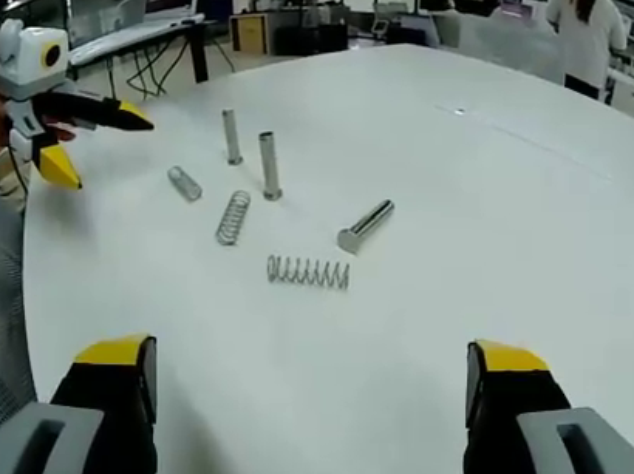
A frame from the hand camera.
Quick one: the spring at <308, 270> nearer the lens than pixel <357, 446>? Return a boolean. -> False
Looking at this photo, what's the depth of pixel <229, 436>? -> 13.2 cm
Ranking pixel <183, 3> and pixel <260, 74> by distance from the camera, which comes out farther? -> Pixel <260, 74>
